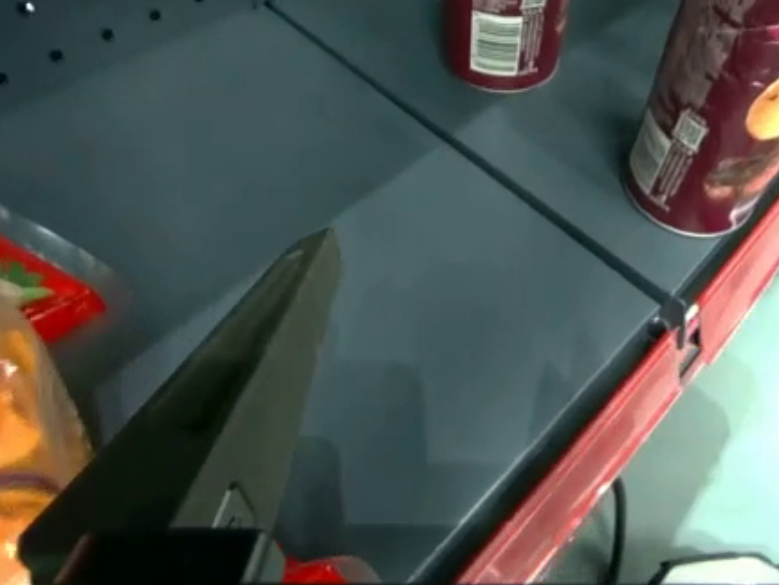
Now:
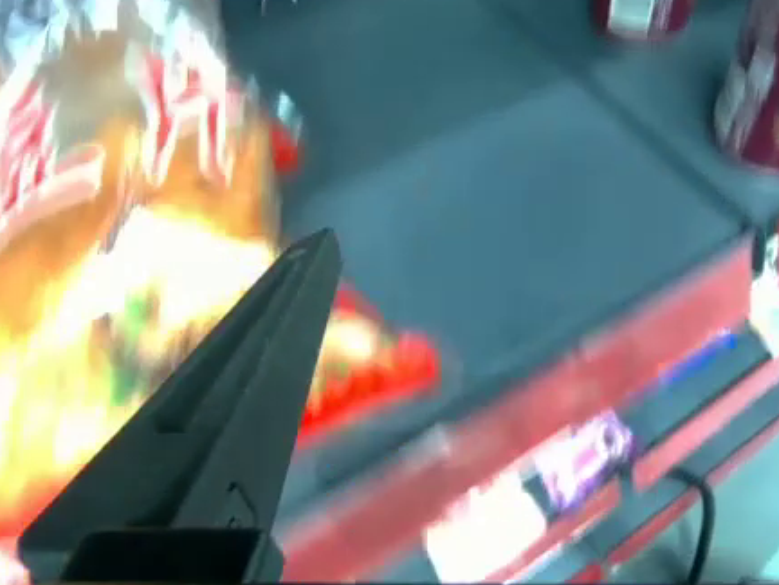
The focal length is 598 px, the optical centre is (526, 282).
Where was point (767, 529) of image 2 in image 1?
[673, 501]
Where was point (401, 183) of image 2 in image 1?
hidden
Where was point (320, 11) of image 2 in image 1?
[89, 79]
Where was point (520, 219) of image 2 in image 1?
[411, 342]
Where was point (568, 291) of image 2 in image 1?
[489, 432]
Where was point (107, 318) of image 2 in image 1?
out of view
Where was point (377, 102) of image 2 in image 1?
[194, 203]
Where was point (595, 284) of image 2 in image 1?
[519, 415]
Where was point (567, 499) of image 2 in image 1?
hidden
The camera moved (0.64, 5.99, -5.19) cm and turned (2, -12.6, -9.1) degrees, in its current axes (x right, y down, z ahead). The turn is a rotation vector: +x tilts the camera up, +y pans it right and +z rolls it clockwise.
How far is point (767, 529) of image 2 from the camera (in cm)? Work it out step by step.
Match in image 1: (673, 501)
Lens distortion: small
With the camera's turn undone = (673, 501) rotated by (-2, 12.6, 9.1) degrees = (782, 577)
Disparity in y = 577 - 529 = 48 px
Pixels from centre = 577 - 282 = 295 px
Depth = (focal length * move down - pixels from centre * move ahead) / disparity = (598 * 5.99 - 295 * (-5.19)) / 48 = (3582.02 - (-1531.05)) / 48 = 5113.07 / 48 = 106.5 cm
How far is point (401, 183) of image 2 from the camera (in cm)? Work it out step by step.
Match in image 1: hidden, so can't triangulate
Estimated depth ~ 30.6 cm
